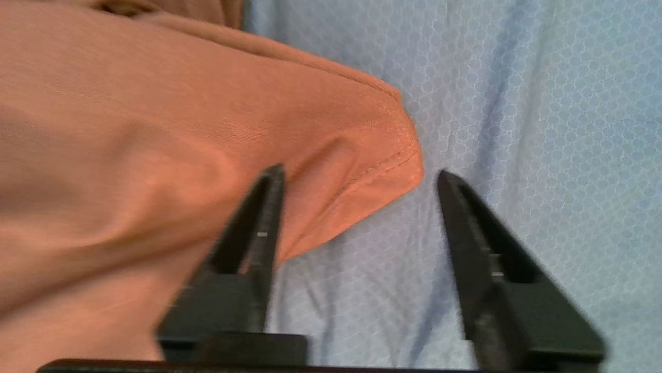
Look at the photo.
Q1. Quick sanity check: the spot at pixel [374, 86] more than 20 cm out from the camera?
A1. No.

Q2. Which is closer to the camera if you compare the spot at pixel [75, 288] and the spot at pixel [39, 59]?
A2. The spot at pixel [39, 59].

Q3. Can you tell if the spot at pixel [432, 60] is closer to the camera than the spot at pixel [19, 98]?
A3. No.

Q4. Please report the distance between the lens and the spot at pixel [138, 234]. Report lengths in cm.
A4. 16.3 cm.

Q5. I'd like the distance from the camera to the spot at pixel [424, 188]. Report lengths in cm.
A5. 19.7 cm or so.

